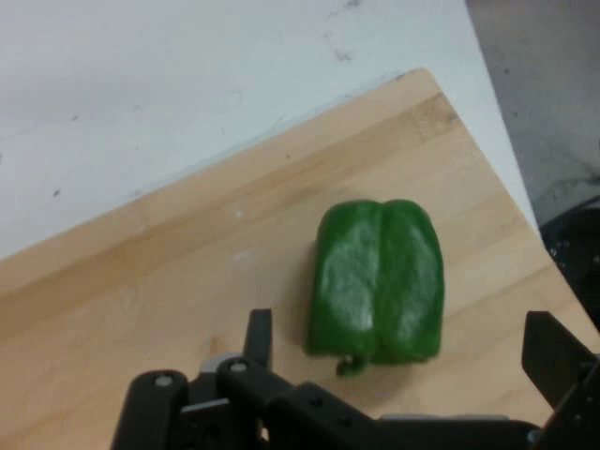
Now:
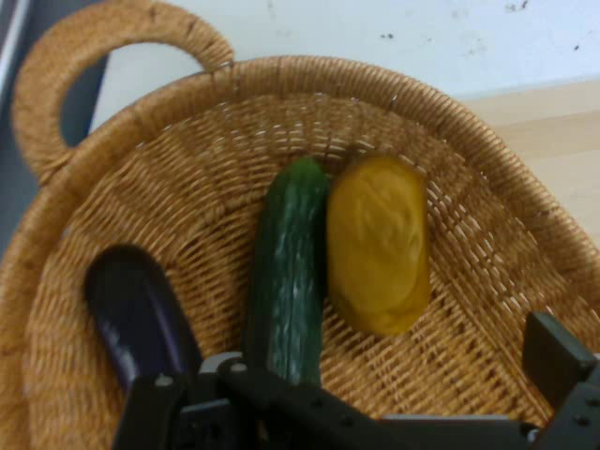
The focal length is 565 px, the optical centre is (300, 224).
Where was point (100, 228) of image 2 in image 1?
out of view
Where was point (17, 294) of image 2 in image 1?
out of view
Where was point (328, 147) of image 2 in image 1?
out of view
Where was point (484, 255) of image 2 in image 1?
out of view
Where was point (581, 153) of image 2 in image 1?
[66, 319]
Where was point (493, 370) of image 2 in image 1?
out of view
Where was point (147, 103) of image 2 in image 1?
out of view
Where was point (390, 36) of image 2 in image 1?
out of view
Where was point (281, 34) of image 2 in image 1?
out of view
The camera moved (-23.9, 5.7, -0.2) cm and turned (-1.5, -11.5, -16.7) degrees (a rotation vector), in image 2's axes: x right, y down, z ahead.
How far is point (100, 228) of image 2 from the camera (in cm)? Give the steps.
Match in image 1: out of view, so can't triangulate
Depth ≈ 30.7 cm
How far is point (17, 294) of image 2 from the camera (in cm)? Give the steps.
Match in image 1: out of view, so can't triangulate
Depth ≈ 27.5 cm
